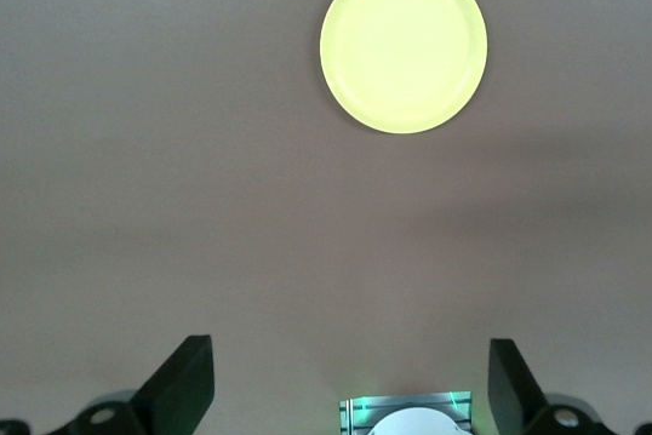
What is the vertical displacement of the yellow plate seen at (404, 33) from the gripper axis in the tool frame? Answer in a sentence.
It's 7.1 inches up.
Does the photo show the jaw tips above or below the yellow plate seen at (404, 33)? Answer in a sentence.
In the photo, the jaw tips are below the yellow plate seen at (404, 33).
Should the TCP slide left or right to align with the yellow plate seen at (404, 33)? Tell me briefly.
Right.
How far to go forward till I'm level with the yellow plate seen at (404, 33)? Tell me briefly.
15.0 inches in the pointing direction.
